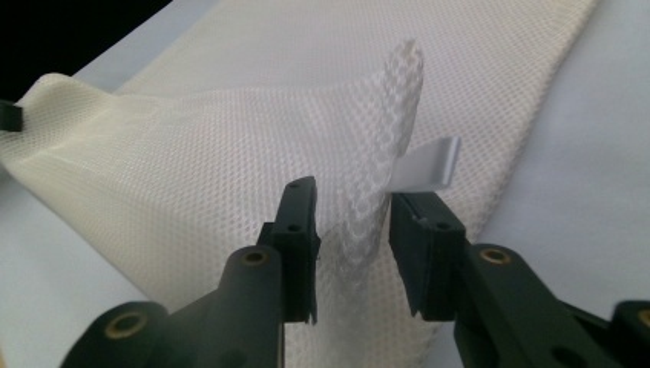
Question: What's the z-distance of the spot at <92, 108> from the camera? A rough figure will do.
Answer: 12 inches.

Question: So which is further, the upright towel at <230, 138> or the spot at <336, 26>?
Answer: The spot at <336, 26>.

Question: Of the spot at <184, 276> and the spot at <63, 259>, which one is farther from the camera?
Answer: The spot at <63, 259>.

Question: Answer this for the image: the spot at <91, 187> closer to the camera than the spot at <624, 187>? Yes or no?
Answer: No.

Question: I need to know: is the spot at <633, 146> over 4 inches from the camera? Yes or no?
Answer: Yes.

